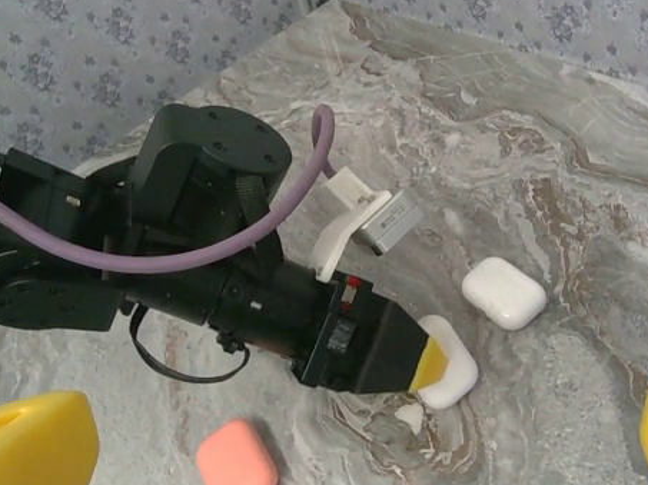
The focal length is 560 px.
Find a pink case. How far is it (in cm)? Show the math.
Pixel: (238, 468)
Edge pixels: (206, 484), (266, 454)
Size in pixels = √((266 − 206)² + (484 − 454)²) = 67 px
Physical size ≈ 4.3 cm
Depth = focal length × physical size / size in pixels = 560 × 4.3 / 67 = 35.9 cm
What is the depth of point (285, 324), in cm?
28.7
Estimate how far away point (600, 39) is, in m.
0.597
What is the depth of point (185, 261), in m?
0.227
